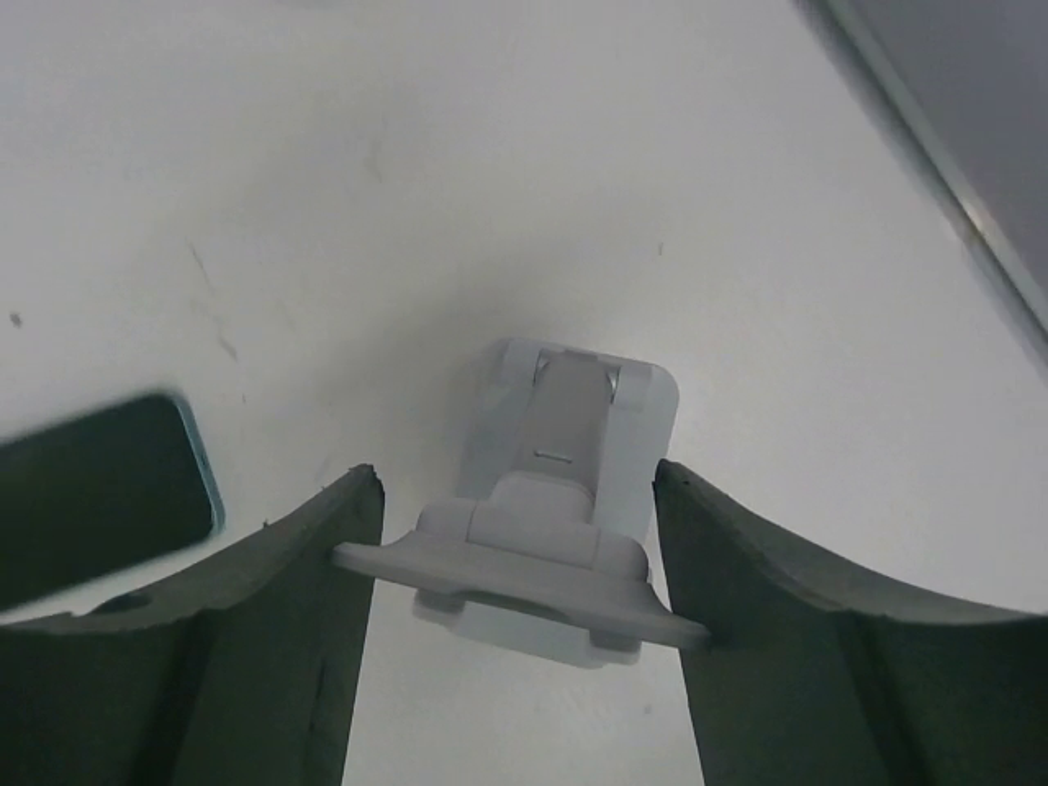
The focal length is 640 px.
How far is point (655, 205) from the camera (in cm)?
27.6
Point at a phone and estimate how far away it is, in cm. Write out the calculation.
Pixel: (110, 490)
Edges: (65, 421), (116, 570)
Apparent span = sqrt((116 - 65)^2 + (570 - 421)^2) = 157 px
Real span: about 6.9 cm
Depth = focal length * real span / apparent span = 640 * 6.9 / 157 = 28.1 cm
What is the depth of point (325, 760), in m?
0.102
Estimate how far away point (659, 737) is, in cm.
27.2
